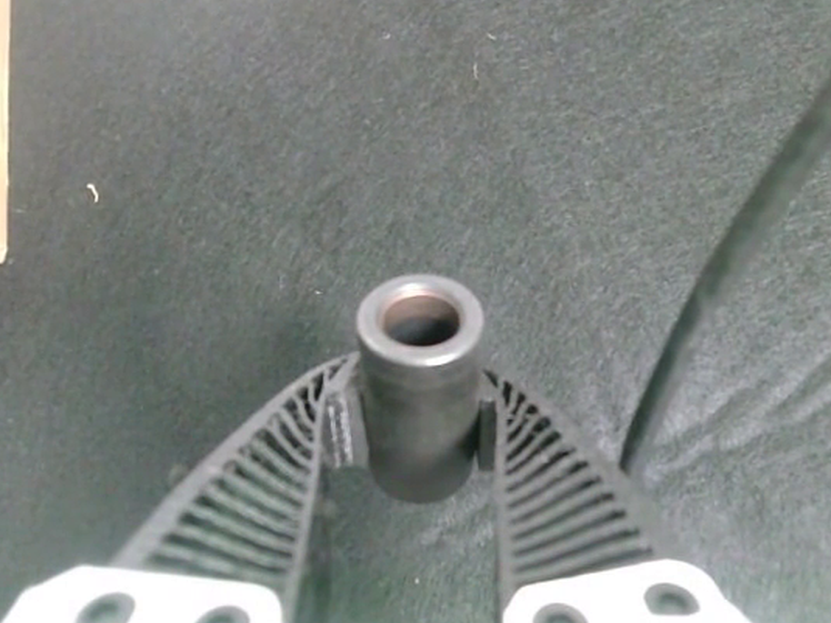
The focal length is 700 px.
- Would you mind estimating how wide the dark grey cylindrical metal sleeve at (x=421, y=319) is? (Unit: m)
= 0.019
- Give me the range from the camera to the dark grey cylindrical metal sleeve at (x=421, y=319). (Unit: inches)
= 4.6
